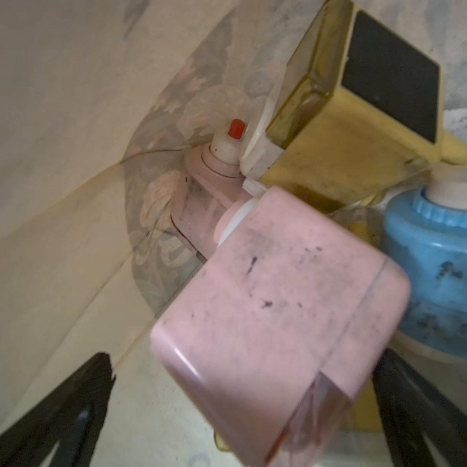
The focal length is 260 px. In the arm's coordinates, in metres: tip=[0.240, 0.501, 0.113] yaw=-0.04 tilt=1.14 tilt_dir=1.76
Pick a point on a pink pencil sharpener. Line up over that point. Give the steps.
Pink pencil sharpener: pixel (277, 308)
Where the gripper would land: (240, 372)
Offset right in the picture ≈ 0.021 m
Offset up in the picture ≈ 0.014 m
Picture right, in the arm's axes = (cos(yaw), sin(yaw)) = (cos(-0.04), sin(-0.04)) = (0.999, -0.040)
Picture up, in the arm's axes = (-sin(yaw), cos(yaw)) = (0.040, 0.999)
Move = offset right × picture right + offset up × picture up = 0.021 × (0.999, -0.040) + 0.014 × (0.040, 0.999) = (0.022, 0.013) m
New position = tip + move = (0.240, 0.501) + (0.022, 0.013) = (0.262, 0.514) m
Length of the move = √(0.022² + 0.013²) = 0.026 m
Lined up to begin with (within 0.02 m)? 0.026 ≥ 0.02, so no
